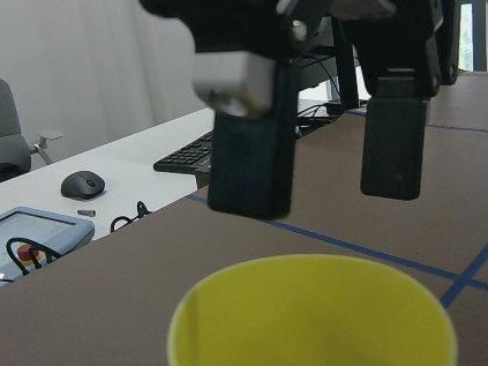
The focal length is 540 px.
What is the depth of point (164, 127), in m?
1.46
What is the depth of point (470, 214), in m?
0.60
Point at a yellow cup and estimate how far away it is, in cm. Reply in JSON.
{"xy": [288, 328], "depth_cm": 16.5}
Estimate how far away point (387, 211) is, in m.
0.63
